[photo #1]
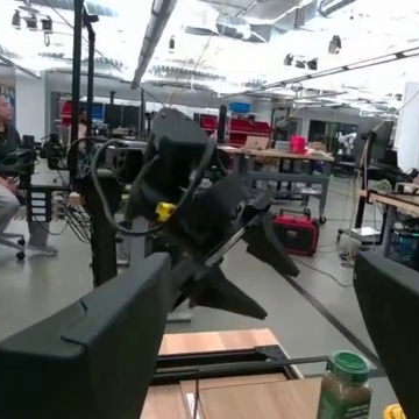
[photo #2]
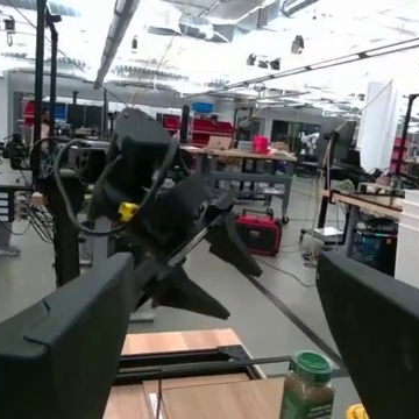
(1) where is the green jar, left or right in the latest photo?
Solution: right
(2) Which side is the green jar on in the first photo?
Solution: right
